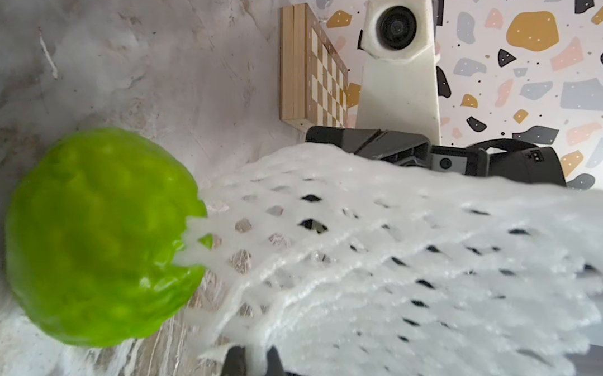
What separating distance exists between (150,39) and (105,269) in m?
0.139

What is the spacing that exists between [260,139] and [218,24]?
0.111 meters

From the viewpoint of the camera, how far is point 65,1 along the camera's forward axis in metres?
0.147

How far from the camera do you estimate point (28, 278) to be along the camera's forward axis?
0.112 metres

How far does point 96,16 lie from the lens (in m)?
0.163

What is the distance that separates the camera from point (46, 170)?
11.5cm

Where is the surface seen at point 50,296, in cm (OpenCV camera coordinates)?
(-7.8, 3.2, 11.2)

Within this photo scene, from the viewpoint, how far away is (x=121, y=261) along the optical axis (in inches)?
4.41

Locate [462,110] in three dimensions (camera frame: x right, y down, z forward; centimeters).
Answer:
(25.4, -11.9, 63.1)

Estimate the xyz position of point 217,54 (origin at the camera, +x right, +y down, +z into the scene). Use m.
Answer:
(-0.065, -0.095, 0.273)

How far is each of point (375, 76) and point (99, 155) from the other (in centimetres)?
16.0

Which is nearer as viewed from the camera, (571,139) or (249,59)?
(249,59)

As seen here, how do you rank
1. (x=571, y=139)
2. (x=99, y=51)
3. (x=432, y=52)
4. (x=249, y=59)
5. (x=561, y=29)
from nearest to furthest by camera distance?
(x=99, y=51) < (x=432, y=52) < (x=249, y=59) < (x=561, y=29) < (x=571, y=139)

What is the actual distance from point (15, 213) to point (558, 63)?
0.679 meters

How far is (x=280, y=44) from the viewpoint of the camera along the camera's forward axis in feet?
1.317

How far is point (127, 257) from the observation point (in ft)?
0.370

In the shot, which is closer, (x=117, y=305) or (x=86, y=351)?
(x=117, y=305)

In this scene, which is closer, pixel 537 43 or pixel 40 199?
pixel 40 199

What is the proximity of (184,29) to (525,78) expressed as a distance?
1.804 ft

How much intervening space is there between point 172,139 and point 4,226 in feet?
0.353

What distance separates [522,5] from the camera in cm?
55.8

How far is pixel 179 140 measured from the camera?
22.9 cm

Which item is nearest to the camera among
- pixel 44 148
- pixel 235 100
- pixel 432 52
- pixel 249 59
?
pixel 44 148
